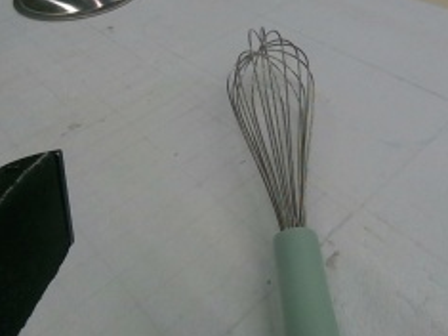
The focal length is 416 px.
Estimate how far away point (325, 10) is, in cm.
40.3
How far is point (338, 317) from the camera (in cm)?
19.0
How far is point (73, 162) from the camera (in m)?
0.27
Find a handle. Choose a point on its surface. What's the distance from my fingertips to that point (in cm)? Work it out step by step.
Where the fingertips would meet: pixel (251, 173), depth ≈ 11.2 cm
Handle: pixel (311, 300), depth ≈ 17.5 cm
Ahead = object depth − fingertip depth = 17.5 − 11.2 = 6.3 cm
Right of the fingertips ≈ 3.0 cm
Down from the fingertips ≈ 5.8 cm
Total distance = √(ahead² + right² + down²) = √(6.3² + 3.0² + 5.8²) = 9.1 cm
